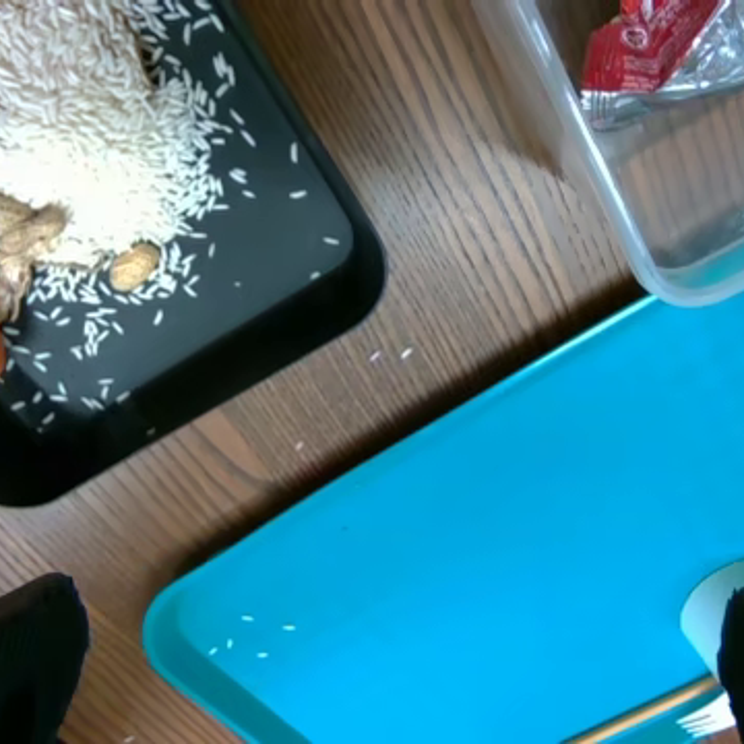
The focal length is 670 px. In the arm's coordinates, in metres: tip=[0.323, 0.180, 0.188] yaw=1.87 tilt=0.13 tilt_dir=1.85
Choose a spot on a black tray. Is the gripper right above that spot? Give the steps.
Black tray: at (290, 286)
Spot straight below the gripper: (343, 242)
Error right in the image: about -0.022 m
Error up in the image: about -0.018 m
Image right, in the arm's axes = (cos(yaw), sin(yaw)) = (cos(1.87), sin(1.87)) = (-0.295, 0.956)
Image up, in the arm's axes = (-sin(yaw), cos(yaw)) = (-0.956, -0.295)
Move = error right * image right + error up * image up = -0.022 * (-0.295, 0.956) + (-0.018) * (-0.956, -0.295) = (0.024, -0.016) m
Target = tip + move = (0.323, 0.180) + (0.024, -0.016) = (0.347, 0.164) m
Length of the move = sqrt(0.024^2 + (-0.016)^2) = 0.029 m
Lined up (within 0.02 m)? 0.029 >= 0.02, so no
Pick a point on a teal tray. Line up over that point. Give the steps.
Teal tray: at (447, 606)
Spot straight below the gripper: (343, 242)
Error right in the image: about 0.051 m
Error up in the image: about -0.203 m
Image right, in the arm's axes = (cos(yaw), sin(yaw)) = (cos(1.87), sin(1.87)) = (-0.295, 0.956)
Image up, in the arm's axes = (-sin(yaw), cos(yaw)) = (-0.956, -0.295)
Move = error right * image right + error up * image up = 0.051 * (-0.295, 0.956) + (-0.203) * (-0.956, -0.295) = (0.179, 0.109) m
Target = tip + move = (0.323, 0.180) + (0.179, 0.109) = (0.502, 0.289) m
Length of the move = sqrt(0.179^2 + 0.109^2) = 0.210 m
Lined up before the move (within 0.02 m)? 0.210 >= 0.02, so no
